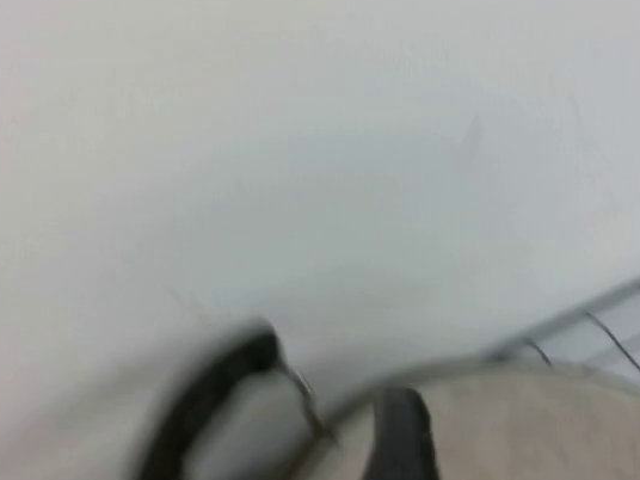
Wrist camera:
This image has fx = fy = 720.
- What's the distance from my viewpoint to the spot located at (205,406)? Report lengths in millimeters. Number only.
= 271
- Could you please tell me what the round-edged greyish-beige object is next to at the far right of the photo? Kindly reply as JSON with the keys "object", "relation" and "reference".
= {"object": "round-edged greyish-beige object", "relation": "next to", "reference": "thin grey bars or wires"}
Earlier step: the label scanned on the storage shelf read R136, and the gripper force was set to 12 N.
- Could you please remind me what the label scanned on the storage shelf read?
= The label scanned on the storage shelf read R136.
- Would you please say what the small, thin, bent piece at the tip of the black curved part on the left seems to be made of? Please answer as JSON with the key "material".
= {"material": "metal"}
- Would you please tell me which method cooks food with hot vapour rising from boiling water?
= Steaming
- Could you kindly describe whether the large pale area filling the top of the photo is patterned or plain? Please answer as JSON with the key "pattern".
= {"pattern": "mostly plain, with faint smudges or shading"}
